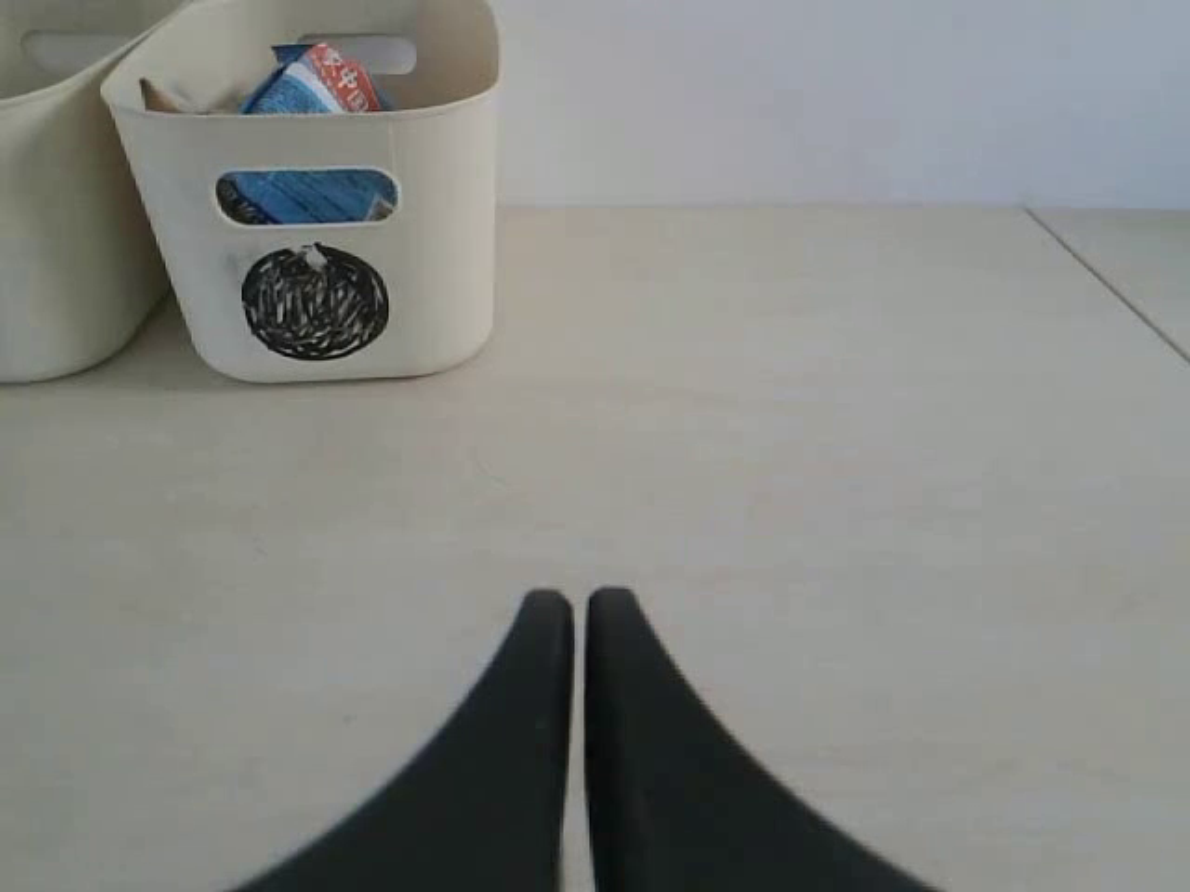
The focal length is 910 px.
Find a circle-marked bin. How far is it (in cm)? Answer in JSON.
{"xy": [385, 298], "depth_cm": 44.1}
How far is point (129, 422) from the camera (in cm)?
44.5
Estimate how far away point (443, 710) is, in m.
0.31
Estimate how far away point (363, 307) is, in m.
0.44
